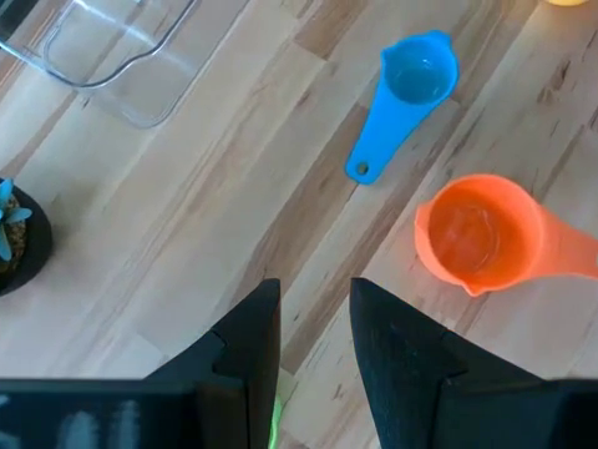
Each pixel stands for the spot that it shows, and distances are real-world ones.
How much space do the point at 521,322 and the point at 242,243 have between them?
244 millimetres

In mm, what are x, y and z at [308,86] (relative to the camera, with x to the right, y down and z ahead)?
(8, -127, 373)

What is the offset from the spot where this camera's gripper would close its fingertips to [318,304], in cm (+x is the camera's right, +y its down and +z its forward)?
(1.0, 4.8, 23.4)

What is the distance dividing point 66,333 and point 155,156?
17.4cm

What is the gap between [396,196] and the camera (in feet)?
1.171

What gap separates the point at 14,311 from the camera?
0.344m

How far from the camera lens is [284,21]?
382 millimetres

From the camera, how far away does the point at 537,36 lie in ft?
1.239

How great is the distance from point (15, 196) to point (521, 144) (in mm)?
421

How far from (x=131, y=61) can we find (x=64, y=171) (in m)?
0.121

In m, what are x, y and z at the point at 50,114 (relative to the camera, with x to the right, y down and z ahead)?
(-0.236, -0.105, 0.371)

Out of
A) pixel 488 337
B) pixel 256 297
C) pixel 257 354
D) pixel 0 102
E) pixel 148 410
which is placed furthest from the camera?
pixel 0 102

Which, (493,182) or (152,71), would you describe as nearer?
(493,182)

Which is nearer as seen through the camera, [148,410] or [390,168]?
[148,410]

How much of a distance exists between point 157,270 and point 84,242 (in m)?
0.073

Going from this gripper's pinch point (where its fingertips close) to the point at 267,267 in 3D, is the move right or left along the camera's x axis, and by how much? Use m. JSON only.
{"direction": "left", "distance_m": 0.033}

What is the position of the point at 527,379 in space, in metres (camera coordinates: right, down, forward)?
(0.033, 0.023, 0.060)

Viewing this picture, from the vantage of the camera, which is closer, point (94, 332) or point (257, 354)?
point (257, 354)

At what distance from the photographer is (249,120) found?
368 mm

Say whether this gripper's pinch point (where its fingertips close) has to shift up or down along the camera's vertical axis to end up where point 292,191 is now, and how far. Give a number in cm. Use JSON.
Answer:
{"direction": "up", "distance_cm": 4.9}

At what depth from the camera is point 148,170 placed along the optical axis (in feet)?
1.189

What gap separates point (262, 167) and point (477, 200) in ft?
0.593

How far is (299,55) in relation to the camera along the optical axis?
37.7cm

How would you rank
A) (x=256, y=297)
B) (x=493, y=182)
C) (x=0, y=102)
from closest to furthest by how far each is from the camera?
(x=256, y=297) < (x=493, y=182) < (x=0, y=102)

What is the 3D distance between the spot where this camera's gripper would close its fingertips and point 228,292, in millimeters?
248

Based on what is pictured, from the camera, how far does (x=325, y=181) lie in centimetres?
36.0

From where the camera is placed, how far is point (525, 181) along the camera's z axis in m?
0.358
